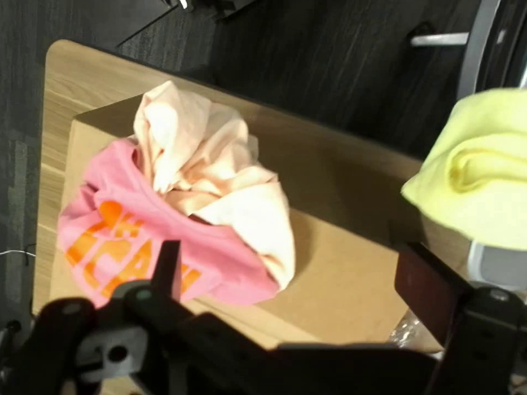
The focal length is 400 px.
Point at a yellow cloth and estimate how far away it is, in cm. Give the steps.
Location: (509, 170)
Opposite edges: (482, 92), (482, 244)
Span in the image = 244 − 92 = 152 px
Physical span ≈ 11.4 cm
Depth = focal length × physical span / span in the image = 400 × 11.4 / 152 = 30.0 cm
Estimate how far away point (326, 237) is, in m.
0.453
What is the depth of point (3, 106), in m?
1.808
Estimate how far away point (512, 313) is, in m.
0.107
